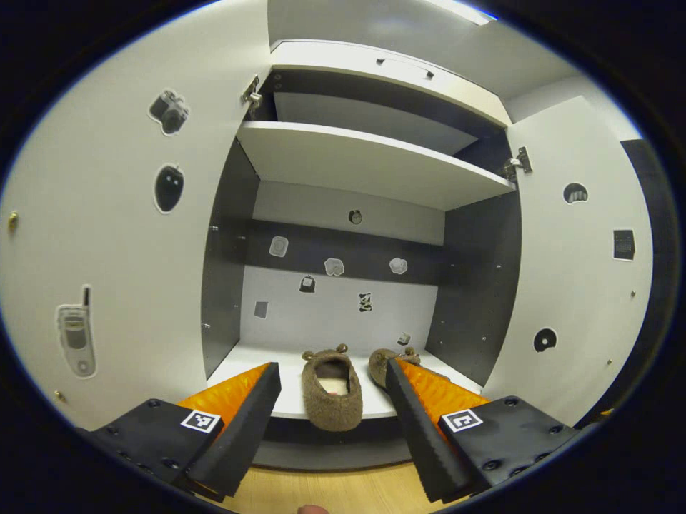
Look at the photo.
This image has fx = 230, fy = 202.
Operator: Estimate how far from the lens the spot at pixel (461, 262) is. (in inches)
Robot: Looks like 19.8 in.
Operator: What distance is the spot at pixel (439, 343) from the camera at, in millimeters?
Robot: Approximately 513 mm.
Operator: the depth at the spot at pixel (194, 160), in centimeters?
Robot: The depth is 16.3 cm.
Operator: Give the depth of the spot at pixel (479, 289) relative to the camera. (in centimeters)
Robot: Around 43.4 cm.
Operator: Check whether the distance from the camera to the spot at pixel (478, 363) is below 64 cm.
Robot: yes
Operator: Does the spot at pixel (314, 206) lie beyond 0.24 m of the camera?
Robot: yes
